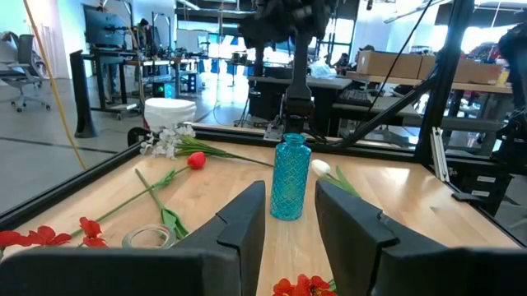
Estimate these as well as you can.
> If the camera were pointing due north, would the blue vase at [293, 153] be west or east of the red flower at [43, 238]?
east
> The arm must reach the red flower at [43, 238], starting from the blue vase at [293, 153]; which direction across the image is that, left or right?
left
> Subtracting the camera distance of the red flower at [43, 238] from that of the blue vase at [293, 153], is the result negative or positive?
positive
